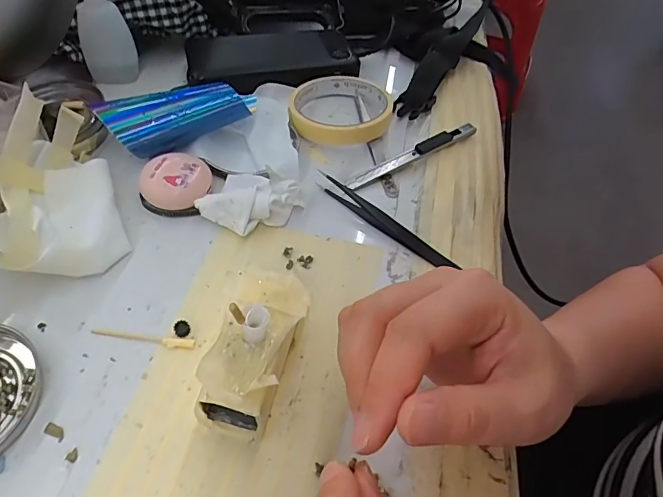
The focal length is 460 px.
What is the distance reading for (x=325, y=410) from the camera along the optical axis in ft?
0.796

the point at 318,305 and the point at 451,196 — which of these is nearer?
the point at 318,305

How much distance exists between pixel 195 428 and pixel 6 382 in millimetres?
102

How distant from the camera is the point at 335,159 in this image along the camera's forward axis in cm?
37.4

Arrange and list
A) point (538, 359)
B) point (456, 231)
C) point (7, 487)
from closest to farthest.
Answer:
point (538, 359) < point (7, 487) < point (456, 231)

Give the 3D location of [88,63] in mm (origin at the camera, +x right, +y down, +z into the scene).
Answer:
(-217, -166, 404)

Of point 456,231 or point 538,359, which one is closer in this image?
point 538,359

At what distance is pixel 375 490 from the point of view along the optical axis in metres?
0.153

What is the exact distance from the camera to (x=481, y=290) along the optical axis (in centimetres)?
18.4

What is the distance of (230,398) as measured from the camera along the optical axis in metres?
0.204

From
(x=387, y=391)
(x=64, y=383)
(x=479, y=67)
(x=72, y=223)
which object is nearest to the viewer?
(x=387, y=391)

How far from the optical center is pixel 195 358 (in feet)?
0.832

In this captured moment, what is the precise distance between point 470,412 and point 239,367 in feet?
0.359

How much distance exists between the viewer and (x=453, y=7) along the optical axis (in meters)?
0.525

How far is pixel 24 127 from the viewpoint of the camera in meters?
0.273

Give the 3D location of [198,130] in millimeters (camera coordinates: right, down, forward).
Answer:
(-102, -90, 349)

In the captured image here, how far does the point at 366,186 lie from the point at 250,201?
0.307ft

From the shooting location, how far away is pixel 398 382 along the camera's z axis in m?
0.158

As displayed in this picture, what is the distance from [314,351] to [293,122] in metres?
0.201

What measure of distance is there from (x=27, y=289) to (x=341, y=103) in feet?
0.959

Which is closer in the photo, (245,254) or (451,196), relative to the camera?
(245,254)

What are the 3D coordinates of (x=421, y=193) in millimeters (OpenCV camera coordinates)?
(69, -42, 351)

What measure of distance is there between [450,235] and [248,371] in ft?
0.580
